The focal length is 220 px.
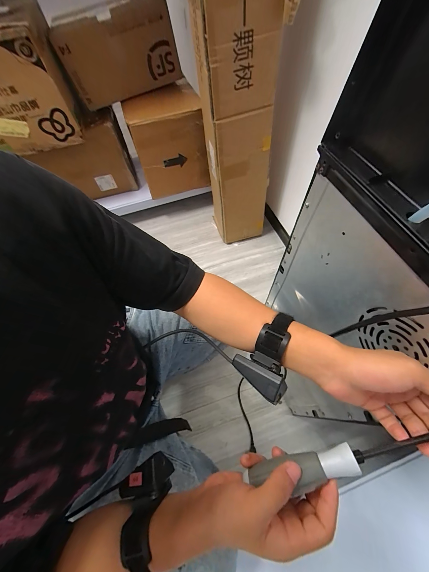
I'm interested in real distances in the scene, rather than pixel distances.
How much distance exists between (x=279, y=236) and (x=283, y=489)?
1.061 m

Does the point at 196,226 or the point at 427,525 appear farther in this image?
the point at 196,226

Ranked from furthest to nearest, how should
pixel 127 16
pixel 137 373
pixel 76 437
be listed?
pixel 127 16 → pixel 137 373 → pixel 76 437

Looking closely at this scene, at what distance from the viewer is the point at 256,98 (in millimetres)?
655

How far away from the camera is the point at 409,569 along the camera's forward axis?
0.507m

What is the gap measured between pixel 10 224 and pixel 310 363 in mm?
315

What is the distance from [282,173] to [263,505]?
172.2 centimetres

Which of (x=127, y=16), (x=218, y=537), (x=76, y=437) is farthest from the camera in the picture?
(x=127, y=16)

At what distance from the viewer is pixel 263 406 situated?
2.539 feet

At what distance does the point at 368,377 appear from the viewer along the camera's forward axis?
0.709ft

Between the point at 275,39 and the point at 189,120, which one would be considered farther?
the point at 189,120

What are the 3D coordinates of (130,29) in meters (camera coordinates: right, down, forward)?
(-0.294, -0.903, 0.782)

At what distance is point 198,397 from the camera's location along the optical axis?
813 millimetres

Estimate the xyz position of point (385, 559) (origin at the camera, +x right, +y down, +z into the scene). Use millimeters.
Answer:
(409, 655, 531)

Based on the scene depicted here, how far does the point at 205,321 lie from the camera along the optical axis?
12.55 inches

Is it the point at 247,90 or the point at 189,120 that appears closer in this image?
the point at 247,90

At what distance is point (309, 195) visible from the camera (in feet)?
1.053

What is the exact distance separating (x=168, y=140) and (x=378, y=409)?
1.065 meters

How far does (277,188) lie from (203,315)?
161.4cm

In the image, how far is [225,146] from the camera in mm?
740

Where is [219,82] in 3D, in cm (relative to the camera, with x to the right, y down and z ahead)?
(1.2, -54.6, 59.6)

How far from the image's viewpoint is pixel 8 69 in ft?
2.083

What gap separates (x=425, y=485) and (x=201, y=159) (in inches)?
52.61
